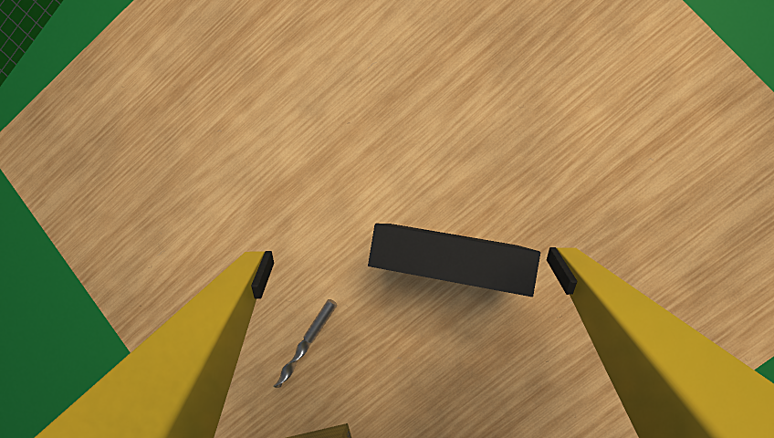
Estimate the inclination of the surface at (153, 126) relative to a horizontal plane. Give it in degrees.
0
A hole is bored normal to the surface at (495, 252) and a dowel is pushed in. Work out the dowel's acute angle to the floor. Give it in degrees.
90
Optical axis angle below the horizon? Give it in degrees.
82
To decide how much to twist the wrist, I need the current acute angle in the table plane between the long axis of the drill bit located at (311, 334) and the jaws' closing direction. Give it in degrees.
56
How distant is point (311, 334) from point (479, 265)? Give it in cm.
11.6
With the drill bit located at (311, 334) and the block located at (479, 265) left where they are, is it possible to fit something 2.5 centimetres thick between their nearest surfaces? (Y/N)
Y.
